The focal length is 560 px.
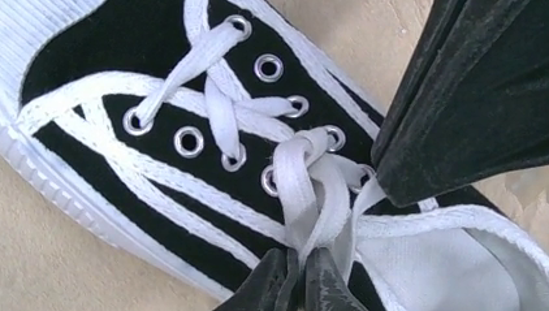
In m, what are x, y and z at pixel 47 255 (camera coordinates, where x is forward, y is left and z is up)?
(0.196, 0.076, -0.034)

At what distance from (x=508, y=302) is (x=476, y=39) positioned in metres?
0.113

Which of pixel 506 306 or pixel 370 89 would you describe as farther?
pixel 370 89

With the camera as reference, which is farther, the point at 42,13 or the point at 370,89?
the point at 370,89

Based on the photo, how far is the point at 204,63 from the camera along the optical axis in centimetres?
16.5

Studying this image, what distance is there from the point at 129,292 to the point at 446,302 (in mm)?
110

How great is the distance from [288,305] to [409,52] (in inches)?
6.57

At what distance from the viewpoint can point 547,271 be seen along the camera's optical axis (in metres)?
0.163

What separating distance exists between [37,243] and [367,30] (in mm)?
152

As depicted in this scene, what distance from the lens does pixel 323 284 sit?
0.111 meters

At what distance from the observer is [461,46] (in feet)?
0.354

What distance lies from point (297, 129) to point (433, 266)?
0.207 feet

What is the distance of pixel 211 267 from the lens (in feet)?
0.556

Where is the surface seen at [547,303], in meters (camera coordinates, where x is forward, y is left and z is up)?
(0.171, -0.088, -0.048)

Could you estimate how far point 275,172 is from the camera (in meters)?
0.145

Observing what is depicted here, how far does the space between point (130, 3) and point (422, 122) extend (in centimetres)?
9.6

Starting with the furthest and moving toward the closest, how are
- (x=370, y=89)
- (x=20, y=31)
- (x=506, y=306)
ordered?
(x=370, y=89)
(x=506, y=306)
(x=20, y=31)

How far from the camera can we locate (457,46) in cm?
11.0

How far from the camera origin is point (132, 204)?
0.166 meters

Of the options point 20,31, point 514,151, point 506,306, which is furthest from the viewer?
point 506,306

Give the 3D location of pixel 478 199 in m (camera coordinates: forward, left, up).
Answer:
(0.169, -0.064, -0.014)

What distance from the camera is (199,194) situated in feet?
0.534

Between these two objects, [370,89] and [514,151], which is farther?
[370,89]
